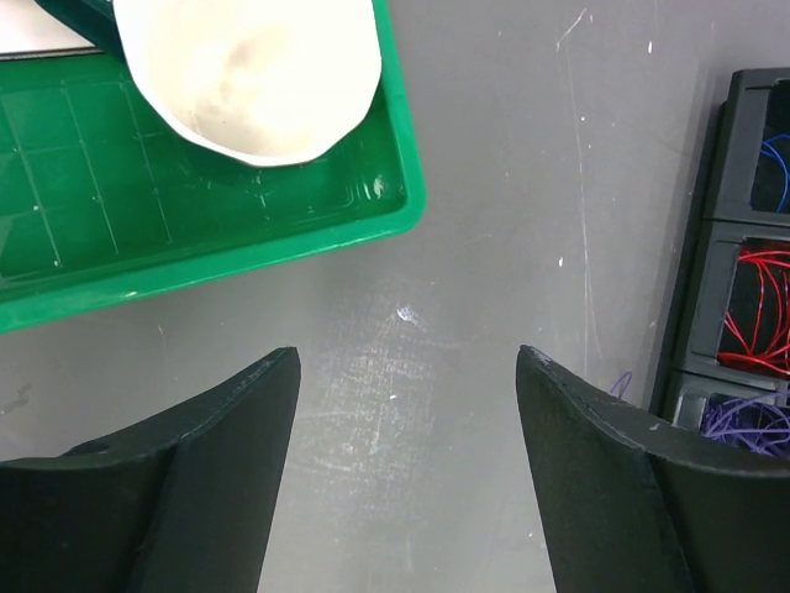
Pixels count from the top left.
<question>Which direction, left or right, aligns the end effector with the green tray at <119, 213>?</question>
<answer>I'd say left.</answer>
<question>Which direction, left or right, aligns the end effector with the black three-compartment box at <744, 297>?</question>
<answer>I'd say right.</answer>
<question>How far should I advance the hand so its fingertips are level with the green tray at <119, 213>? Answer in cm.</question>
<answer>It's 10.3 cm.</answer>
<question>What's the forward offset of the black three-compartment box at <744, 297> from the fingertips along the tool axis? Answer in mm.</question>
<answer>207 mm from the fingertips.</answer>
